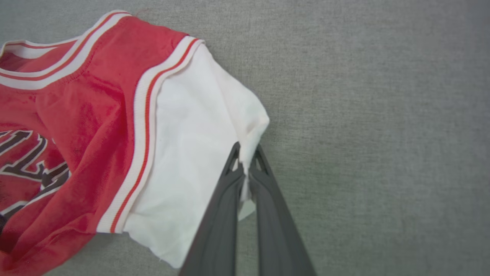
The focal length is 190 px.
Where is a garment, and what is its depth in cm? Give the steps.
Pixel: (128, 114)
Edges: (134, 17), (134, 238)
Apparent span = 238 - 17 = 221 px
True span ~ 18.3 cm
Depth = focal length * true span / apparent span = 190 * 18.3 / 221 = 15.7 cm
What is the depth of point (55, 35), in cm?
19.4
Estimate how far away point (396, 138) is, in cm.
12.3
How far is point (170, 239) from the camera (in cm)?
12.7
